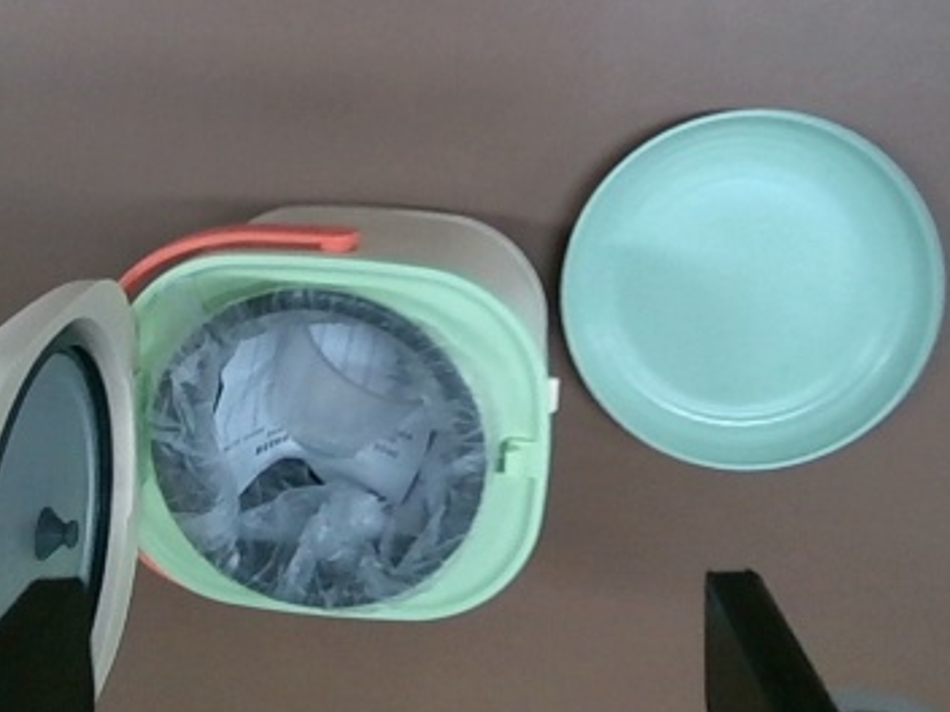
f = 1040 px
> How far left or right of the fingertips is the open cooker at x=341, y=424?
4.4 centimeters left
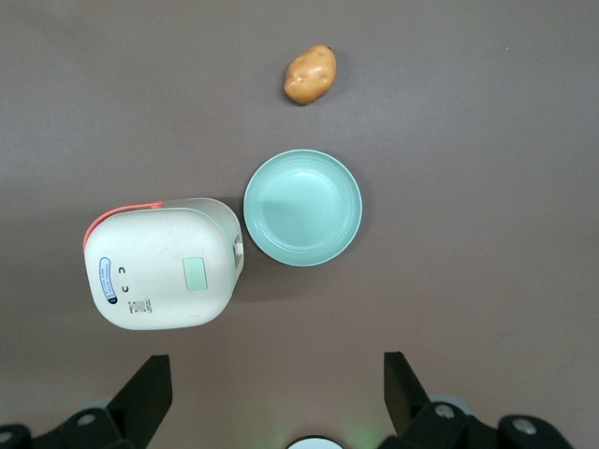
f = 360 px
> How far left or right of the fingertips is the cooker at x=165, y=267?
16.8 centimeters left
